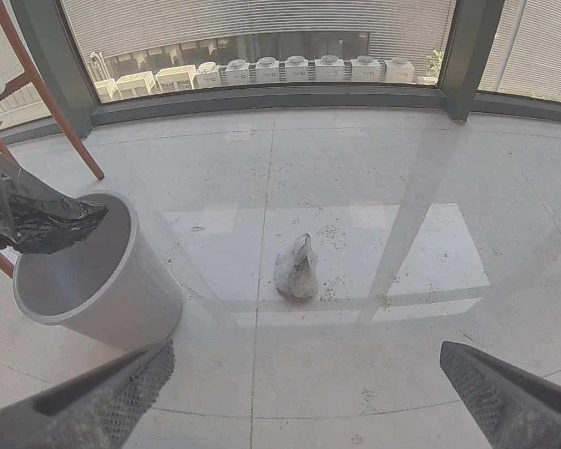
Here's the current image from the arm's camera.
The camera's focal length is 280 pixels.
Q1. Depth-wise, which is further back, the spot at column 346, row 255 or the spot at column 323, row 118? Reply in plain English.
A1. The farther one is the spot at column 323, row 118.

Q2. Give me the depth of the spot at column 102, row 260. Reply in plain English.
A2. Somewhere near 0.529 meters.

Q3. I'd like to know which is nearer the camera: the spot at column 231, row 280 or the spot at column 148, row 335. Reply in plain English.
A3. The nearer one is the spot at column 148, row 335.

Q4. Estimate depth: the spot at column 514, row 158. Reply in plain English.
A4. 0.742 meters from the camera.

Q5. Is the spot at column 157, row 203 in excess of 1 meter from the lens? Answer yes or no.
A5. no

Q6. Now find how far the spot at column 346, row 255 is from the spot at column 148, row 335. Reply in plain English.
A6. approx 0.421 meters

